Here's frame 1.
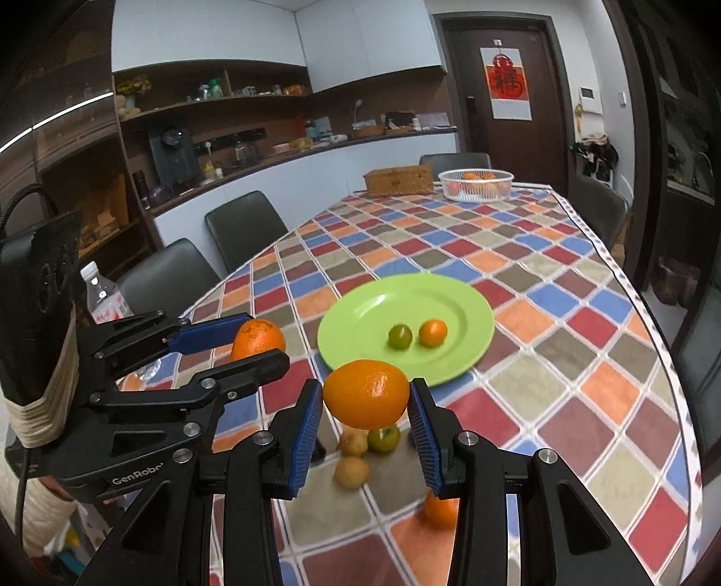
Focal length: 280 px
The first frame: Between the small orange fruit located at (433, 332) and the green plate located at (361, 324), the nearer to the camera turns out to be the small orange fruit.
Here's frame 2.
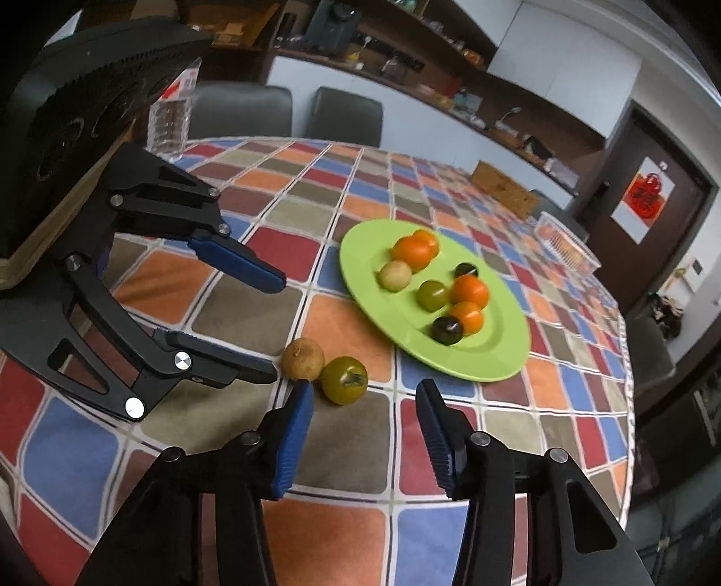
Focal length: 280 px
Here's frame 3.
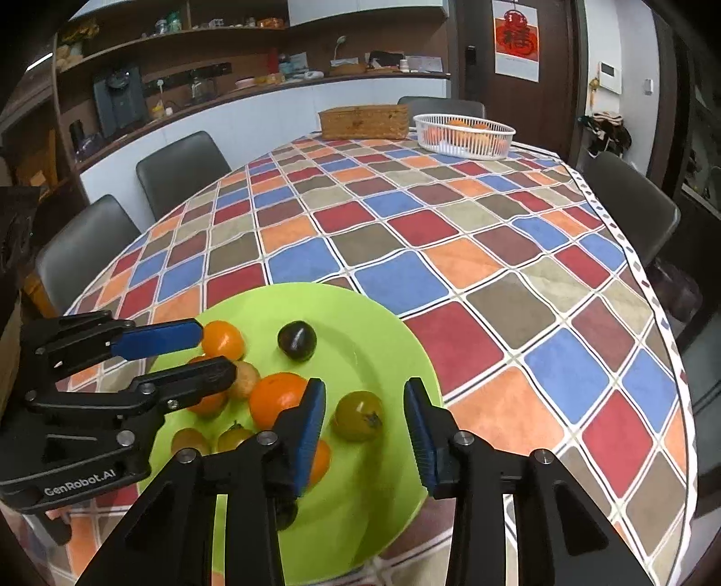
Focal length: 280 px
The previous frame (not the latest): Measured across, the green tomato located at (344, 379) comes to 2.8 cm.
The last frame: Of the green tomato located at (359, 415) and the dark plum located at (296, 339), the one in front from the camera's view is the green tomato.
